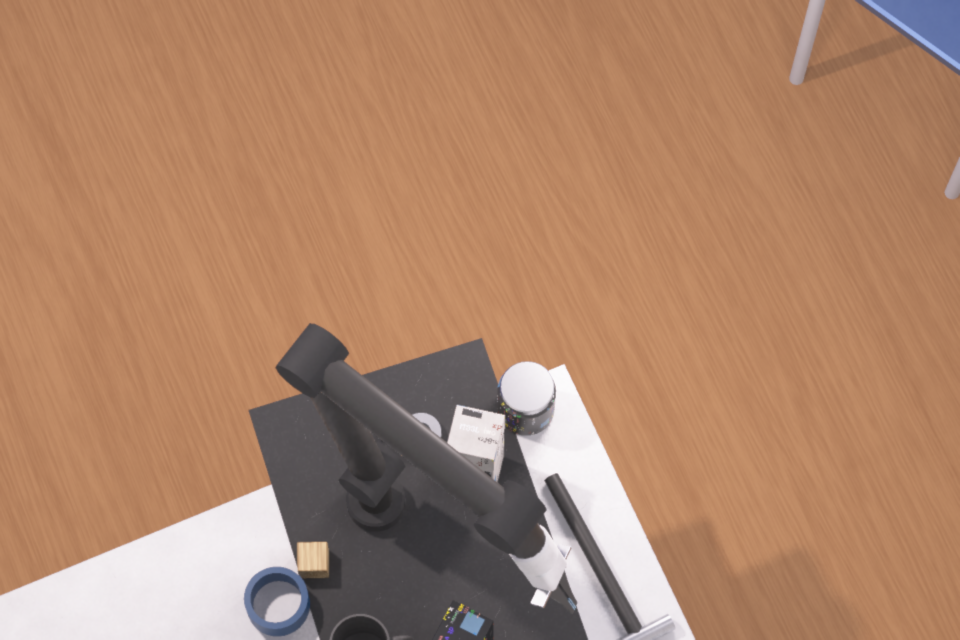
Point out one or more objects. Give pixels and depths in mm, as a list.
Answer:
- jar (526,398): 3599 mm

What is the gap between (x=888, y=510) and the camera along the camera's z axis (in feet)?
14.317

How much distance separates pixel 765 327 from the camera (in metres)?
4.494

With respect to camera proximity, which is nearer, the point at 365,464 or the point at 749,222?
the point at 365,464

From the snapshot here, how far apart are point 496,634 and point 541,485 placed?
24.5cm

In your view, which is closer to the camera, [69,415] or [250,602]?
[250,602]

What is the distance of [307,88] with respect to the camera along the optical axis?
4.678 metres

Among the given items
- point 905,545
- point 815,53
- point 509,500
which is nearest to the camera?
point 509,500

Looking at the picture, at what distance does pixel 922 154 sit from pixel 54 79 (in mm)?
1709

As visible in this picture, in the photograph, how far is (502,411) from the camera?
3638 millimetres

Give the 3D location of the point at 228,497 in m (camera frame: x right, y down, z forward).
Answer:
(-0.463, 0.327, 4.373)

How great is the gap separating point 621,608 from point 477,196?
49.08 inches

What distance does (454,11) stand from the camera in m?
4.740

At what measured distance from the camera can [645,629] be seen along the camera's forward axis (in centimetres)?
355.3

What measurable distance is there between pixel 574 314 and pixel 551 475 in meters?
0.901

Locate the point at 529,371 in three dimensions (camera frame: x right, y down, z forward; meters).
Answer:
(0.075, 0.078, 3.615)

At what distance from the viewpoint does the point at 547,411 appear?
11.864ft

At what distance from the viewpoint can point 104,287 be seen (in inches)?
178.14
